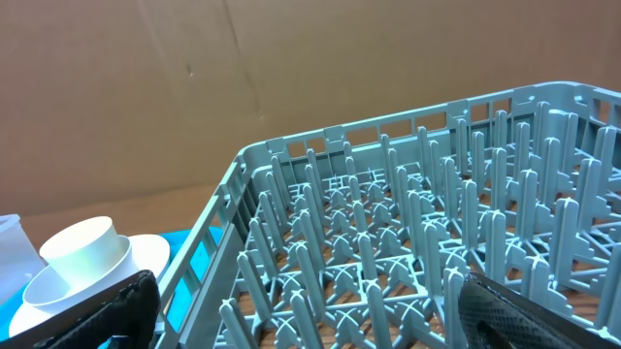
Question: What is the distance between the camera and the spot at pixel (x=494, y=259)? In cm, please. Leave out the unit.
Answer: 26.3

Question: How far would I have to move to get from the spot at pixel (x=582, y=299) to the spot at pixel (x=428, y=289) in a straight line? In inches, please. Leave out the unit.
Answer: 4.9

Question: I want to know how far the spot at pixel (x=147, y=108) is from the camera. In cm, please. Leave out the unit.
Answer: 61.2

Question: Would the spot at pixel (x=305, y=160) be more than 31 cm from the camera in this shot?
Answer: Yes

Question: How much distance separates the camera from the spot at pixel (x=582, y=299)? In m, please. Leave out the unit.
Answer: 0.261

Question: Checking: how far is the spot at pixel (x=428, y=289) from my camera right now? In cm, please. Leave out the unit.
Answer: 27.3

